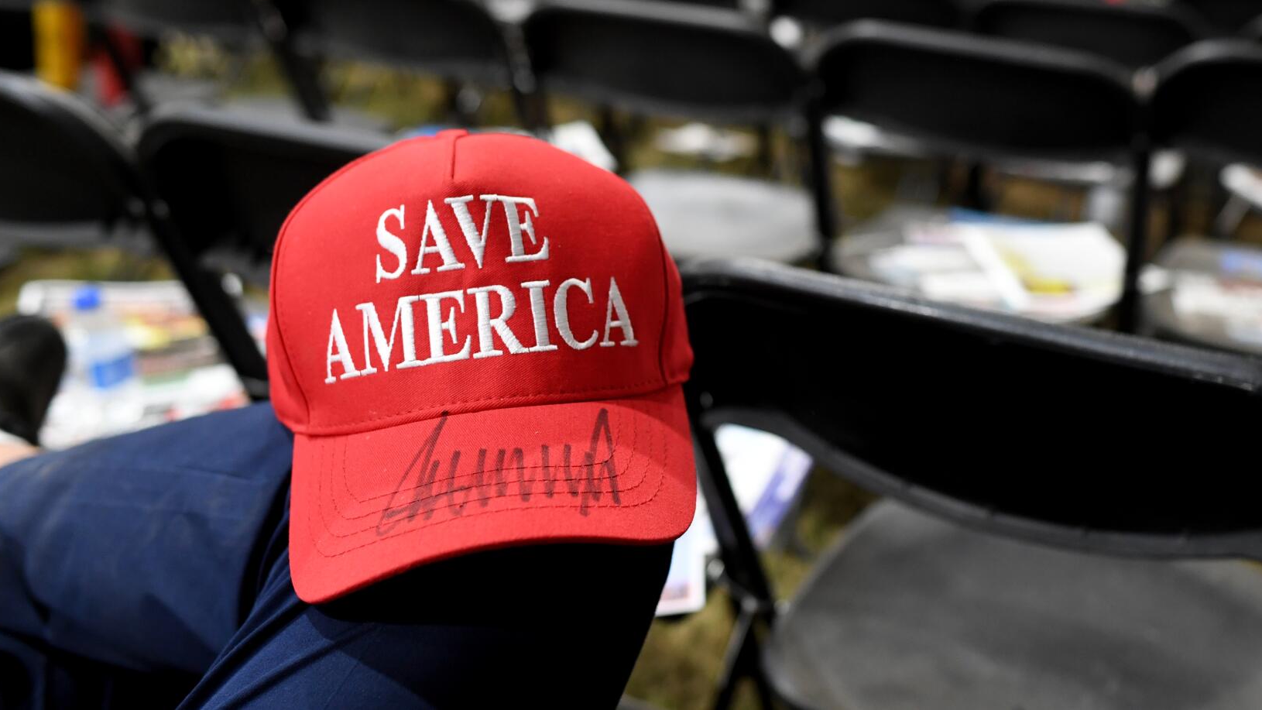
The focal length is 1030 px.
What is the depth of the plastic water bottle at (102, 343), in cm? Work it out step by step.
Edges: (77, 288), (119, 385)
Physical size ~ 15.7 cm
Size in pixels = sqrt((119 - 77)**2 + (385 - 288)**2) = 106 px
Depth = focal length * physical size / size in pixels = 1030 * 15.7 / 106 = 152.6 cm
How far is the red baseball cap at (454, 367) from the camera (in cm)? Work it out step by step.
Edges: (451, 129), (451, 558)
Physical size ~ 24.0 cm
Size in pixels = 558 - 129 = 429 px
Depth = focal length * physical size / size in pixels = 1030 * 24.0 / 429 = 57.6 cm
